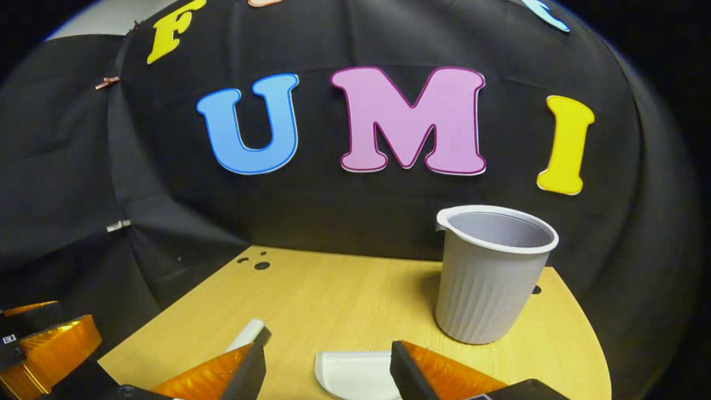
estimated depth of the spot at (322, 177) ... 68.3 cm.
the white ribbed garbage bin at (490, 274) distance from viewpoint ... 35.2 cm.
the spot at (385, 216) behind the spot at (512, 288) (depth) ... 37.2 cm.
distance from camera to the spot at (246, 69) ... 54.9 cm.
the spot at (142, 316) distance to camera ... 58.1 cm.
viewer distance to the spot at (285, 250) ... 86.7 cm.
